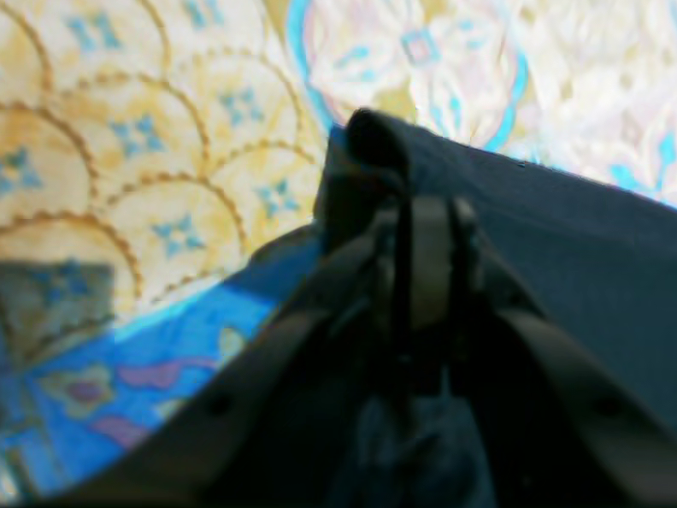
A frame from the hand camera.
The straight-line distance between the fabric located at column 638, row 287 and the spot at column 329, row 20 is 15.0 cm.
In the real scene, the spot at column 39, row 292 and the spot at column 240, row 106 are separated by 7.0 cm, point to point.
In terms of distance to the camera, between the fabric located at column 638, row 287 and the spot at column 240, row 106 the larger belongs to the fabric located at column 638, row 287.
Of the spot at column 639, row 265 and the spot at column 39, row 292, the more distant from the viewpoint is the spot at column 639, row 265.
